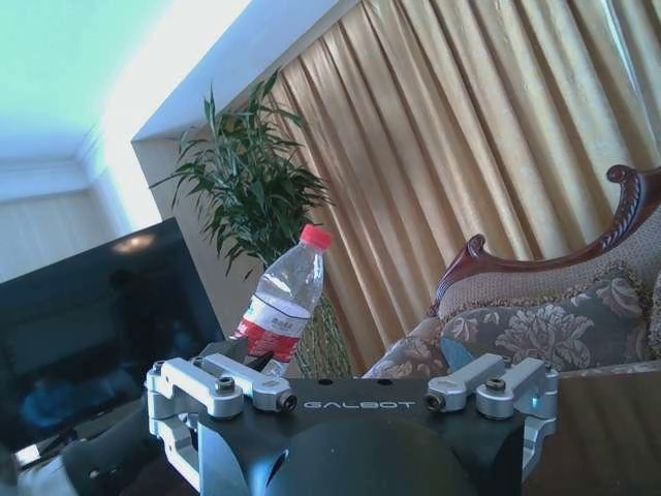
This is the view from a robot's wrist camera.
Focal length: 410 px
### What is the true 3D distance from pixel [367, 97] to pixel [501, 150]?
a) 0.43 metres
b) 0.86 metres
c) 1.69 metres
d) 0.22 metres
b

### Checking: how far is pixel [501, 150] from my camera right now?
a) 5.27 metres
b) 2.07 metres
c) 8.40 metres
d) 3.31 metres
b

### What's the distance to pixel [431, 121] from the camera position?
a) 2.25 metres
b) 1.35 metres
a

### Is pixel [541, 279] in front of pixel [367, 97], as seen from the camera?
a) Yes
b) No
a

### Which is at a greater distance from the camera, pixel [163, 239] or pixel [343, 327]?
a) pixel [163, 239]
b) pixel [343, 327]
b

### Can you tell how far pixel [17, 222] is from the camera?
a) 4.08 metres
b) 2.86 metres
b

